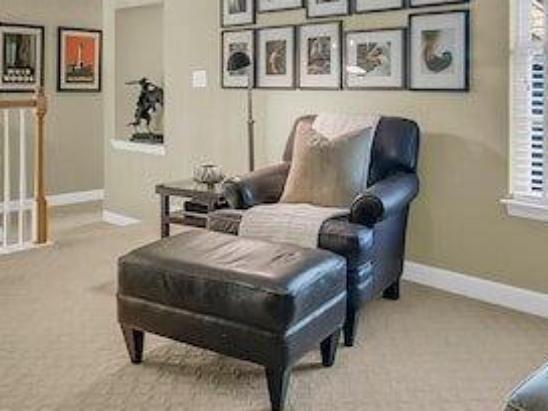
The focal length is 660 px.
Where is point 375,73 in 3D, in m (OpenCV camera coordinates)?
(0.61, -0.81, 3.92)

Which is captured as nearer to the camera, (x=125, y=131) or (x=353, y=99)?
(x=353, y=99)

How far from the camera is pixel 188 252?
2.69 m

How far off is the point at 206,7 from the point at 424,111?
208 centimetres

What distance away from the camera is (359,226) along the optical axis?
3009 mm

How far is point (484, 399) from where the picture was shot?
2.57 meters

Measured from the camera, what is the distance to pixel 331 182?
3.42 meters

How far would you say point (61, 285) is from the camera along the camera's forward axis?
12.7 feet

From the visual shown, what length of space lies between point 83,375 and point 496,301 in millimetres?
2124

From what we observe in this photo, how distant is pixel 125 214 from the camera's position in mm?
5892

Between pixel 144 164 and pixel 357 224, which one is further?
pixel 144 164

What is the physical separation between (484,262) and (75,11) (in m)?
5.23

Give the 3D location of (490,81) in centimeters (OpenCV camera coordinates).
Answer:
(114, -66, 345)

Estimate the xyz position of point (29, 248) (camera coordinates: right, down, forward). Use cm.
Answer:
(-172, 29, 463)

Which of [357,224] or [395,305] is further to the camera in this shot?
[395,305]

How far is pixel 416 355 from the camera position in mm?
2942

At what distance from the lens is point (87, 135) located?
23.2 ft

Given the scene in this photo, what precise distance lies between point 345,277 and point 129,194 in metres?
3.46

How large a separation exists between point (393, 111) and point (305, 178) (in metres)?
0.81

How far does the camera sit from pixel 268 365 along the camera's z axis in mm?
2408

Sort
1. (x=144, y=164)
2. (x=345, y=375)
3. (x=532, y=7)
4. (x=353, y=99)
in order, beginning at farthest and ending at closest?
(x=144, y=164) → (x=353, y=99) → (x=532, y=7) → (x=345, y=375)

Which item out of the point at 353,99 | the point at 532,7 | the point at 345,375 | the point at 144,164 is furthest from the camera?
the point at 144,164

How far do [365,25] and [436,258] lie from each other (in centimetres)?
145
